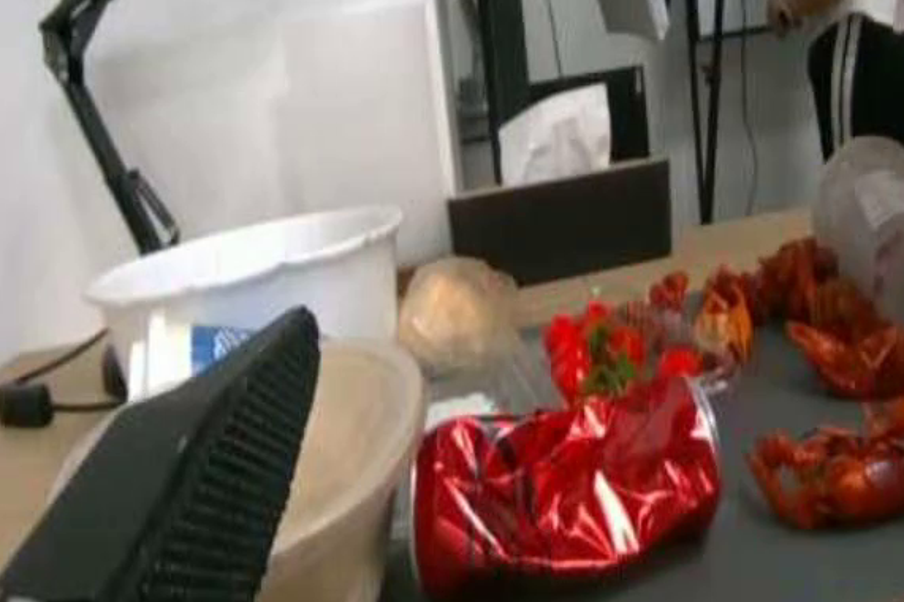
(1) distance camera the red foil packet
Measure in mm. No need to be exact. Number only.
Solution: 325
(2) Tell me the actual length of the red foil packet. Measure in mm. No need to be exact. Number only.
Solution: 125
